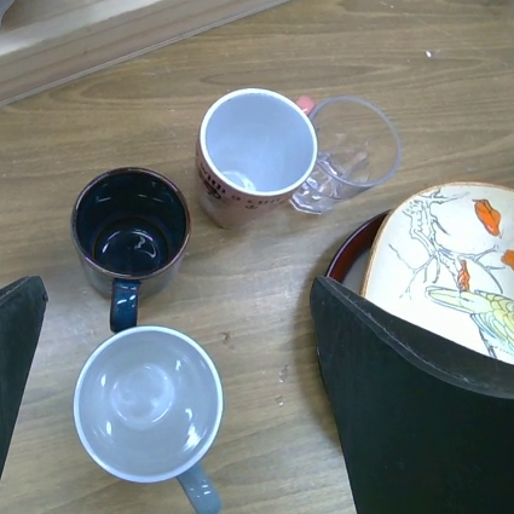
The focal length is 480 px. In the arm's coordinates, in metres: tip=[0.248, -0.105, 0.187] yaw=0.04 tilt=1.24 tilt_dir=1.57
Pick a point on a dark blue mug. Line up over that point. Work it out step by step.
Dark blue mug: pixel (130, 214)
Spot straight below the gripper: (160, 331)
Error right in the picture ≈ -0.018 m
Error up in the picture ≈ 0.082 m
Picture right, in the arm's axes = (cos(yaw), sin(yaw)) = (cos(0.04), sin(0.04)) = (0.999, 0.040)
Picture up, in the arm's axes = (-sin(yaw), cos(yaw)) = (-0.040, 0.999)
Move = error right × picture right + error up × picture up = -0.018 × (0.999, 0.040) + 0.082 × (-0.040, 0.999) = (-0.021, 0.081) m
Target = tip + move = (0.248, -0.105) + (-0.021, 0.081) = (0.227, -0.024) m
Length of the move = √((-0.021)² + 0.081²) = 0.084 m
Lined up before moving (within 0.02 m)? 0.084 ≥ 0.02, so no
